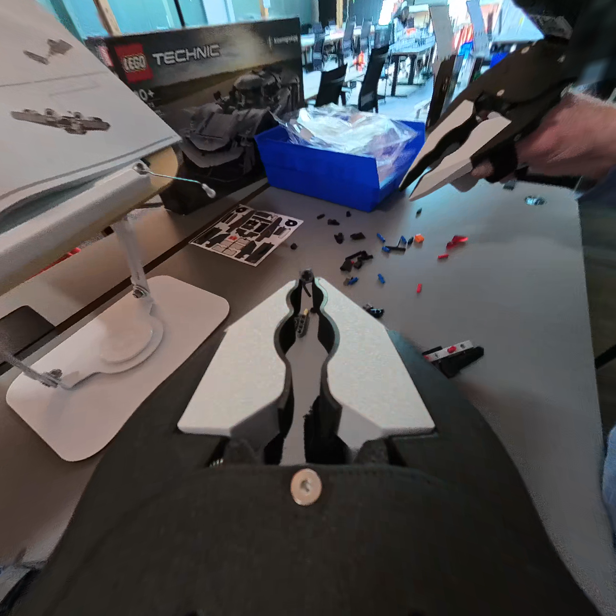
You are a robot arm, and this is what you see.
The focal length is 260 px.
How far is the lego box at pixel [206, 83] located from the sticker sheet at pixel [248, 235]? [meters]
0.271 m.
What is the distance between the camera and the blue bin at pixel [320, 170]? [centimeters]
49.2 cm.
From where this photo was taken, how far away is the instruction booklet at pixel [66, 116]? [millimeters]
224 mm.
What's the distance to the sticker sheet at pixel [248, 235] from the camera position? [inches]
18.8 in.
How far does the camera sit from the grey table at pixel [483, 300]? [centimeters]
33.5 cm.
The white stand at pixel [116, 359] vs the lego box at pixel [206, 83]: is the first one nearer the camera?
Yes.
